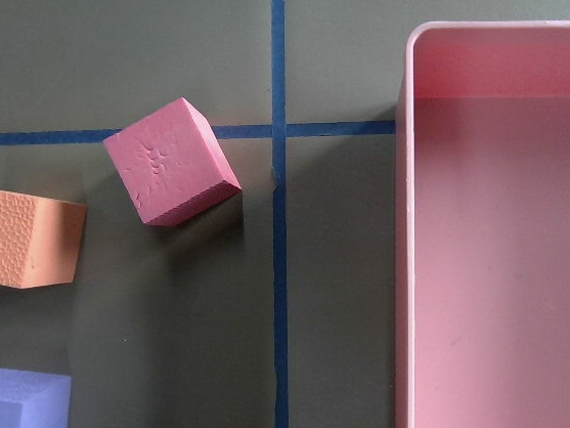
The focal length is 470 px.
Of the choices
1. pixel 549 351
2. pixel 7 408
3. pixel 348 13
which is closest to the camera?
pixel 7 408

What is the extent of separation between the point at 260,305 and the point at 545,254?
21.0cm

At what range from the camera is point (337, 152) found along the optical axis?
355 millimetres

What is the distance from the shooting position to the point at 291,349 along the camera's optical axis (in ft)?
1.15

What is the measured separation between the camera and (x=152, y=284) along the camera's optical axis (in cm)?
36.4

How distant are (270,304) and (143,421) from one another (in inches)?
5.17

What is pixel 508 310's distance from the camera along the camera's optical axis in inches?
13.15

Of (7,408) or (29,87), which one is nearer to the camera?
(7,408)

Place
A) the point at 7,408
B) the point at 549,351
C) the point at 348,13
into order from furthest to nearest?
the point at 348,13 → the point at 549,351 → the point at 7,408

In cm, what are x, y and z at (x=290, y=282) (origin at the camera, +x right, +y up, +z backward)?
(0.4, -5.1, -35.3)

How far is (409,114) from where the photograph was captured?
0.25 meters

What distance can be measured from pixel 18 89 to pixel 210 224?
0.19 meters

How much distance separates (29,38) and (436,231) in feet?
1.15

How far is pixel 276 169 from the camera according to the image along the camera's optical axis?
0.36m

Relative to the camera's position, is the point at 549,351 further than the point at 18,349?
No

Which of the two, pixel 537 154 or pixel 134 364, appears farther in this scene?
pixel 134 364

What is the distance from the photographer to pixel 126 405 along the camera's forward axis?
14.20 inches

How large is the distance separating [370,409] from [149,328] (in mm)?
176

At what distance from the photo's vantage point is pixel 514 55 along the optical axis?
279mm

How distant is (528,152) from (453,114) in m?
0.06

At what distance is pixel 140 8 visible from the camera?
0.38 m

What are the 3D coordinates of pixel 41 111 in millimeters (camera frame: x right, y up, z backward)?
(-192, 81, -380)

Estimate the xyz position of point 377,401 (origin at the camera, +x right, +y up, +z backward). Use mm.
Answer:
(67, -137, -342)
